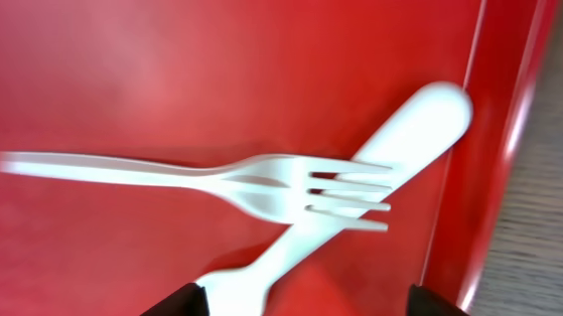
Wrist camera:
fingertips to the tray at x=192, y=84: 0.091 metres
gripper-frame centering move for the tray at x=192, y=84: left 0.045 metres, then up 0.052 metres
